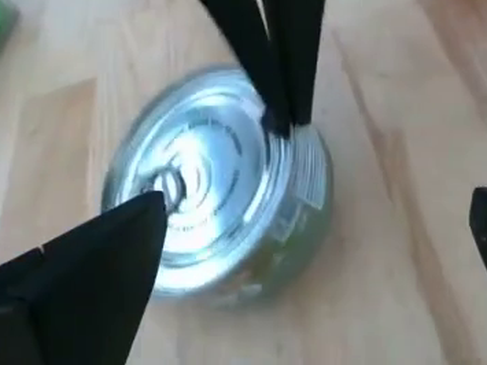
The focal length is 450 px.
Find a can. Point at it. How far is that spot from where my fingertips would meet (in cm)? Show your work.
Where the fingertips would meet: at (317, 204), depth ≈ 11.0 cm
Can: at (218, 184), depth ≈ 14.5 cm
Ahead = object depth - fingertip depth = 14.5 - 11.0 = 3.5 cm
Right of the fingertips ≈ -2.9 cm
Down from the fingertips ≈ 0.0 cm
Distance = sqrt(ahead^2 + right^2 + down^2) = sqrt(3.5^2 + (-2.9)^2 + 0.0^2) = 4.5 cm
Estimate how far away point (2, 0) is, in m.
0.310
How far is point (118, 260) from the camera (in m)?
0.082
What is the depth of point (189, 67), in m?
0.248
